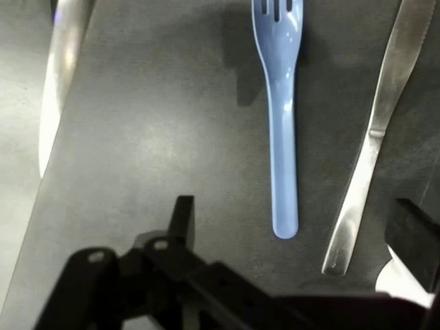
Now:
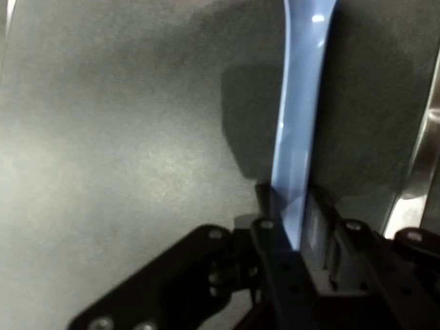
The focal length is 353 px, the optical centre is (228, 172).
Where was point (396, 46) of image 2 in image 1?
[347, 85]
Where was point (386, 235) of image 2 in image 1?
[341, 213]
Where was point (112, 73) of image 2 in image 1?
[149, 97]
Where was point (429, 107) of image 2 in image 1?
[370, 126]
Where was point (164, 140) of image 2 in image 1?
[185, 144]
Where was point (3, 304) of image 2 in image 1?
[55, 264]
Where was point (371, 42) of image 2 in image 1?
[331, 82]
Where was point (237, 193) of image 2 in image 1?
[237, 183]
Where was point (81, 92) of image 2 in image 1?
[126, 109]
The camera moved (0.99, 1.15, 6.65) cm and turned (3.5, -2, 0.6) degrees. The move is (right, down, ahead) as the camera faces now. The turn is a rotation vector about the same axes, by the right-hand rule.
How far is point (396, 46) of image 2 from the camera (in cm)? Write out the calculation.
Match in image 1: (347, 85)
Lens distortion: small
With the camera's turn undone = (347, 85) rotated by (-3.5, 2, -0.6) degrees = (358, 105)
Shift in y = 105 - 46 = 59 px
Pixels from centre = 105 - 172 = -67 px
Depth = (focal length * move down - pixels from centre * move ahead) / shift = (353 * 1.15 - (-67) * 6.65) / 59 = (405.95 - (-445.55)) / 59 = 851.5 / 59 = 14.4 cm
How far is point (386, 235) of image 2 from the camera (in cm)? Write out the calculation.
Match in image 1: (341, 213)
Lens distortion: small
With the camera's turn undone = (341, 213) rotated by (-3.5, 2, -0.6) degrees = (356, 234)
Shift in x = 356 - 386 = -30 px
Pixels from centre = 356 - 228 = 128 px
Depth = (focal length * move right - pixels from centre * move ahead) / shift = (353 * 0.99 - 128 * 6.65) / (-30) = (349.47 - 851.2) / (-30) = -501.73 / (-30) = 16.7 cm
